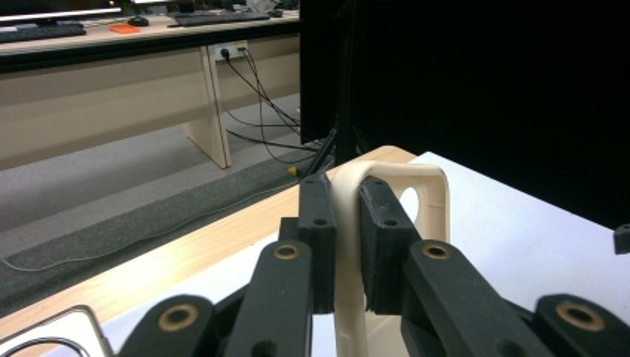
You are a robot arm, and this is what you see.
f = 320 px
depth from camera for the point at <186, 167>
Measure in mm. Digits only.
1851
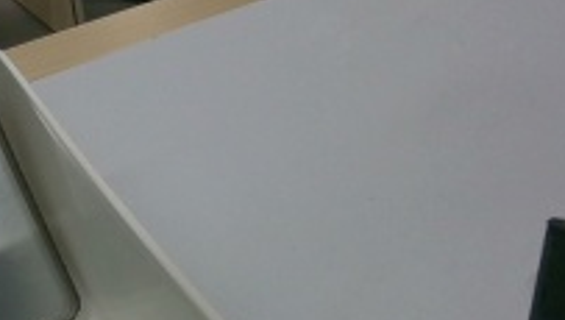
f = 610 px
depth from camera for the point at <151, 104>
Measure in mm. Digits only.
384
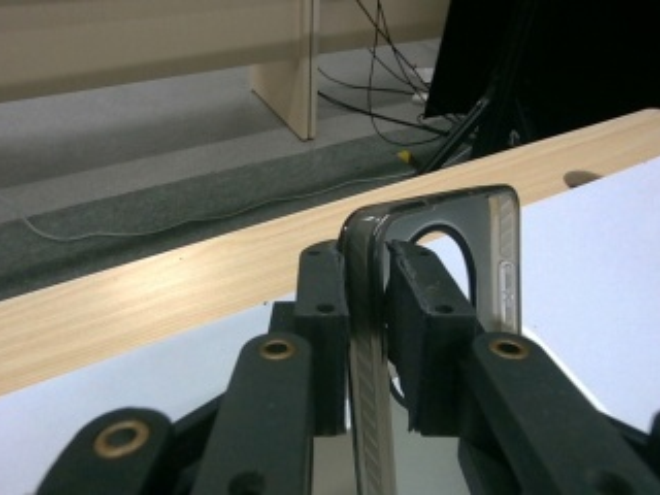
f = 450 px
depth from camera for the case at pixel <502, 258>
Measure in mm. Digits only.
136
